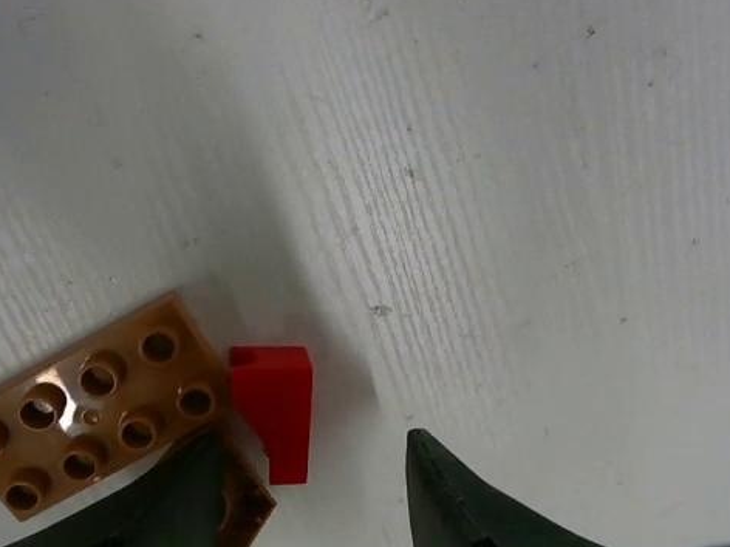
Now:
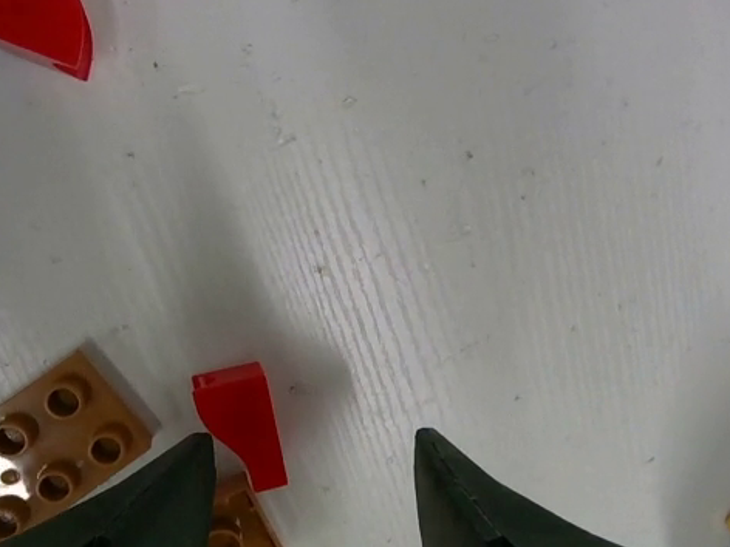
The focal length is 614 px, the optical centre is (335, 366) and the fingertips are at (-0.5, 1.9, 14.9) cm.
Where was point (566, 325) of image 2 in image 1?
[686, 237]
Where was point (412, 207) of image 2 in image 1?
[519, 98]
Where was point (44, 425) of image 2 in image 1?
[132, 368]
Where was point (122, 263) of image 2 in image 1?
[192, 168]
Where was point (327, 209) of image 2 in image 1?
[422, 101]
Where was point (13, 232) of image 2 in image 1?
[68, 131]
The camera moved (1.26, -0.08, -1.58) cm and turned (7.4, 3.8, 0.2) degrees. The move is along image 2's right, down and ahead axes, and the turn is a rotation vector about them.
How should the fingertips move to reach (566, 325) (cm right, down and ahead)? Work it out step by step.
Same point in image 1: (686, 237)
Lens distortion: small
Without the rotation = (686, 237) rotated by (-7.4, -3.8, -0.2) degrees = (628, 320)
Shift in x = 628 - 566 = 62 px
Pixels from centre = 628 - 335 = 293 px
Depth = (focal length * move right - pixels from centre * move ahead) / shift = (614 * 1.26 - 293 * (-1.58)) / 62 = (773.64 - (-462.94)) / 62 = 1236.58 / 62 = 19.9 cm
Right of the camera = (x - centre x) * depth / focal length = (566 - 335) * 19.9 / 614 = 7.5 cm
Down from the camera = (y - centre y) * depth / focal length = (325 - 366) * 19.9 / 614 = -1.3 cm
Offset = (right, down, depth) - fingertips = (7.5, -1.3, 19.9) - (-0.5, 1.9, 14.9) = (8.0, -3.2, 5.0) cm
If I closed now, would that point be between the fingertips? no
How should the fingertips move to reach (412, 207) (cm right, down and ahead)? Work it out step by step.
Same point in image 1: (519, 98)
Lens distortion: small
Without the rotation = (519, 98) rotated by (-7.4, -3.8, -0.2) degrees = (467, 191)
Shift in x = 467 - 412 = 55 px
Pixels from centre = 467 - 335 = 132 px
Depth = (focal length * move right - pixels from centre * move ahead) / shift = (614 * 1.26 - 132 * (-1.58)) / 55 = (773.64 - (-208.56)) / 55 = 982.2 / 55 = 17.9 cm
Right of the camera = (x - centre x) * depth / focal length = (412 - 335) * 17.9 / 614 = 2.2 cm
Down from the camera = (y - centre y) * depth / focal length = (207 - 366) * 17.9 / 614 = -4.6 cm
Offset = (right, down, depth) - fingertips = (2.2, -4.6, 17.9) - (-0.5, 1.9, 14.9) = (2.7, -6.5, 3.0) cm
If I closed now, would that point be between the fingertips? no
